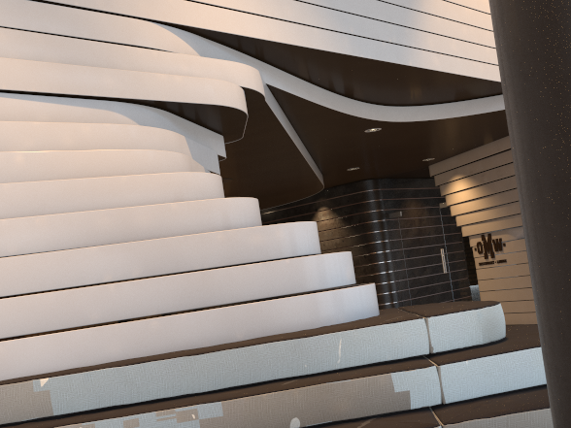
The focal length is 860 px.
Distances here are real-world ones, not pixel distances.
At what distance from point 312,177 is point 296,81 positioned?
4.48 m

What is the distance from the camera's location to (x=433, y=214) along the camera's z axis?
14.3 metres

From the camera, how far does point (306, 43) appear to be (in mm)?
6580

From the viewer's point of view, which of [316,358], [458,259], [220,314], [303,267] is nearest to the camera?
[316,358]

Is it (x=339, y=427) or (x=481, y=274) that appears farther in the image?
(x=481, y=274)

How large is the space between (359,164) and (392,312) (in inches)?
330

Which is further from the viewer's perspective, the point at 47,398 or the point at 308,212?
the point at 308,212

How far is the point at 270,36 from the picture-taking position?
6281 millimetres

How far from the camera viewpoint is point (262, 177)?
436 inches

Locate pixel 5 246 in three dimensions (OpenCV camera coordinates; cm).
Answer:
(-126, 15, 395)

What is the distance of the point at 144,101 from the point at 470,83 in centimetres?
454

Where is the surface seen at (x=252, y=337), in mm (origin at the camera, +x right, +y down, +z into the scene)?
(-147, 563, 3889)

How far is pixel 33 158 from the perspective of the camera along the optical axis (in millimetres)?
4364

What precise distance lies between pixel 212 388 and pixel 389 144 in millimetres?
7829

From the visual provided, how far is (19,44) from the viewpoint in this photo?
4.75 m

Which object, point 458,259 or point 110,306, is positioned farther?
point 458,259

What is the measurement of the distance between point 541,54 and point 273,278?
2571 mm

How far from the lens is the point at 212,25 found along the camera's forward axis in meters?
5.86

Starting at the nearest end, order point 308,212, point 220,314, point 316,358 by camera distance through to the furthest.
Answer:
point 316,358 → point 220,314 → point 308,212

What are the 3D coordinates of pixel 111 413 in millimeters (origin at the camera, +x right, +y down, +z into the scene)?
(-688, 792, 3392)

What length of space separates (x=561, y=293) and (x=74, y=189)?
120 inches

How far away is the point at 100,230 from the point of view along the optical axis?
13.5 feet

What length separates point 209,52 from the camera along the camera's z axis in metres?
5.98
